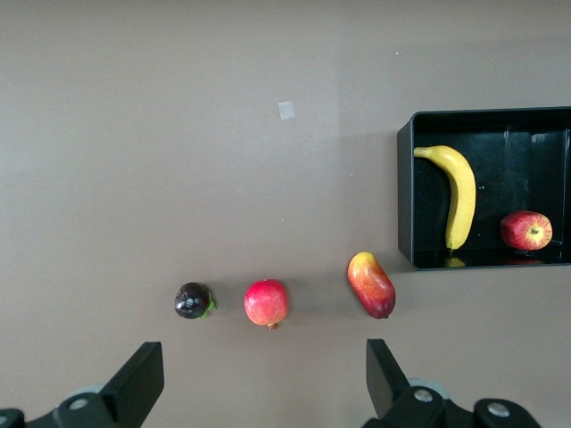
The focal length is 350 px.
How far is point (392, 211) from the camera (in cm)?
62.5
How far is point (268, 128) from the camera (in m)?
0.610
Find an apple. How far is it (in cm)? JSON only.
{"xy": [524, 229], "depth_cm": 56.8}
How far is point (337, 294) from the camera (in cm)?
63.9
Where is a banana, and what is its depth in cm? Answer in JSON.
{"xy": [447, 158], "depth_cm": 57.7}
